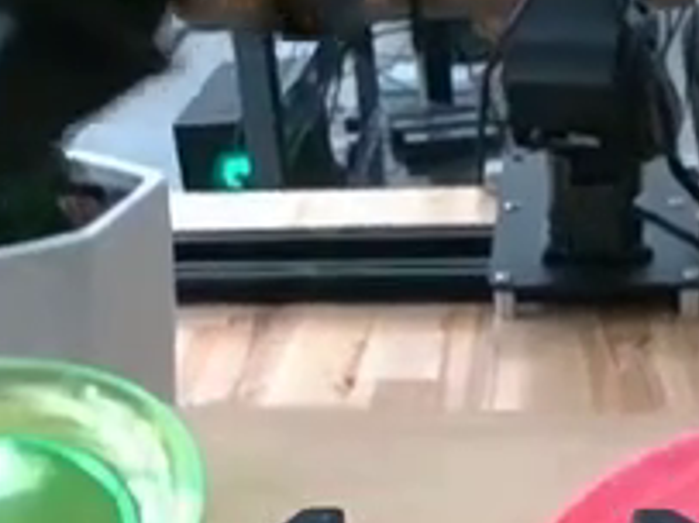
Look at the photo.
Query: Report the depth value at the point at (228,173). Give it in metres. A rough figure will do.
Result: Estimated at 2.23 metres.
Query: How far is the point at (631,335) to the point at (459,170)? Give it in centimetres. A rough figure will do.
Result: They're about 184 centimetres apart.
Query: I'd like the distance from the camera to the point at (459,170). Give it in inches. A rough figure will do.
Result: Somewhere near 97 inches.
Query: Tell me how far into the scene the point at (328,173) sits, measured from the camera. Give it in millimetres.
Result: The camera is 2320 millimetres from the point at (328,173).
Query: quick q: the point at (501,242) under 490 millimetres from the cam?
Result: no
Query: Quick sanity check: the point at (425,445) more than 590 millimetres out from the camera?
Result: no
